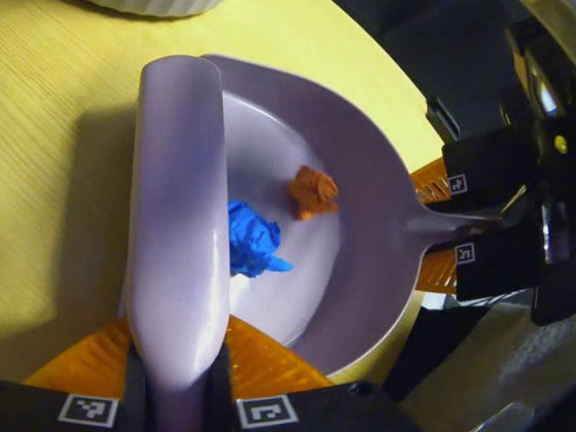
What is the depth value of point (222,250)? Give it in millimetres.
106 mm.
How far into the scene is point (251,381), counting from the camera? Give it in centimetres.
9.1 cm.
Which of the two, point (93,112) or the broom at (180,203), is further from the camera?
Point (93,112).
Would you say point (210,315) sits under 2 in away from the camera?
No.
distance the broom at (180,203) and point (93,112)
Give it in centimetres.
9.7 cm.
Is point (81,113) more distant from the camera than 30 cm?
No.
